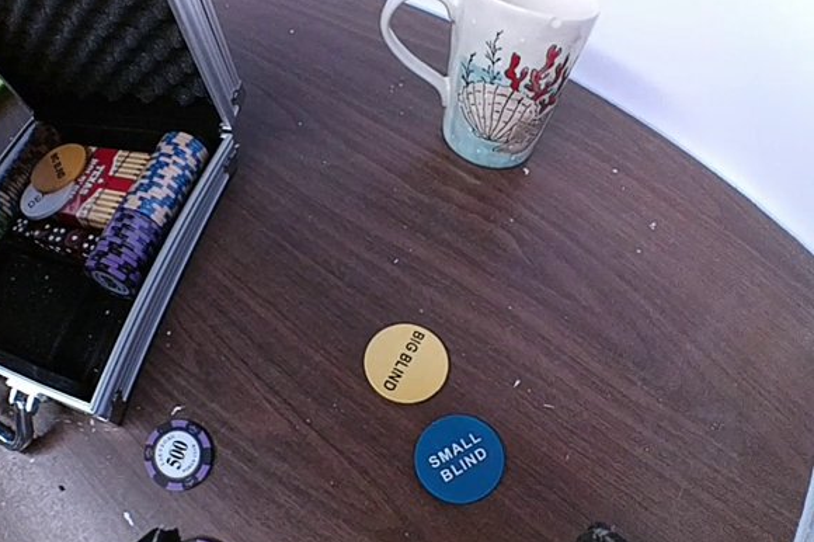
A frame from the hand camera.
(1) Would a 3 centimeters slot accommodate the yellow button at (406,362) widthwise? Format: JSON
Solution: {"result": false}
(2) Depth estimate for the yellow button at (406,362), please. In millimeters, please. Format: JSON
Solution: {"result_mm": 267}
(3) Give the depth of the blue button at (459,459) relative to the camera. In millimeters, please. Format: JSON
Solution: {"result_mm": 242}
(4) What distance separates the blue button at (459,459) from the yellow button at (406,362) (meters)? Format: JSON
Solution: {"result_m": 0.062}
